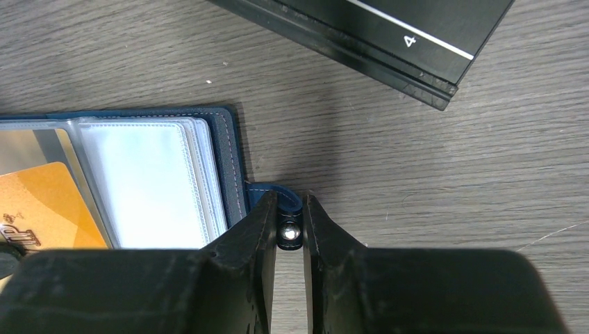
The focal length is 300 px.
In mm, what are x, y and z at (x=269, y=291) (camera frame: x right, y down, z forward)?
(-9, 42, 102)

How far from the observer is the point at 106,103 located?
15.0cm

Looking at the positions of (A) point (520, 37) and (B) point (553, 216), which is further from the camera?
(B) point (553, 216)

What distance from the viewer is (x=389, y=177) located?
139 millimetres

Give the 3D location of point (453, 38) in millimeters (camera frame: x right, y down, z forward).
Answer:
(42, -35, 80)

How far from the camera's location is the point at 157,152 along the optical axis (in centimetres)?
14.4

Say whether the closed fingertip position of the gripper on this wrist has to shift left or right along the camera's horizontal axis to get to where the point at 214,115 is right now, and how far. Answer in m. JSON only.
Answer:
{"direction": "left", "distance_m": 0.034}

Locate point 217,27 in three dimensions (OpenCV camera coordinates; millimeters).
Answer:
(-33, -59, 126)

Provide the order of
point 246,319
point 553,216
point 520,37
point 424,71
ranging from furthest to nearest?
point 553,216 > point 520,37 > point 424,71 > point 246,319

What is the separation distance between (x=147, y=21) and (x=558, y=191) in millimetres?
192

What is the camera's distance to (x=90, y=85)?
14.7 centimetres

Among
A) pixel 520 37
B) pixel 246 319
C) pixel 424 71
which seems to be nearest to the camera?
pixel 246 319

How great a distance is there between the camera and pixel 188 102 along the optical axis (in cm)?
14.2

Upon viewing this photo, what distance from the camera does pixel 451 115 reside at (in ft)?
0.404

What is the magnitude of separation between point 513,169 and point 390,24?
91 millimetres

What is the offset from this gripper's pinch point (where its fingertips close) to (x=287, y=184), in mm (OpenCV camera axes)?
(-1, -9, 0)

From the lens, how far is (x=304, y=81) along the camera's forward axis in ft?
0.422

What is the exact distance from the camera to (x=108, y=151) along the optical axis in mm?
149

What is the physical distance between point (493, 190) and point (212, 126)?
0.129 meters

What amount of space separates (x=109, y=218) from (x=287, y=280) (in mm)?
107

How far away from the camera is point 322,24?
0.084 metres

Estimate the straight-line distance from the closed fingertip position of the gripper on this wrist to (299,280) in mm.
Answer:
55

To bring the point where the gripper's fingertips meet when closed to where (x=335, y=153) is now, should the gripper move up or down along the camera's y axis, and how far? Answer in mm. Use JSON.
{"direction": "up", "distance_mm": 24}

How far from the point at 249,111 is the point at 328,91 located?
0.124 feet

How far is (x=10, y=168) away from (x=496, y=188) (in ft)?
0.814

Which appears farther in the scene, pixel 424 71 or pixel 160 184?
pixel 160 184

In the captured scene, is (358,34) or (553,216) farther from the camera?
(553,216)
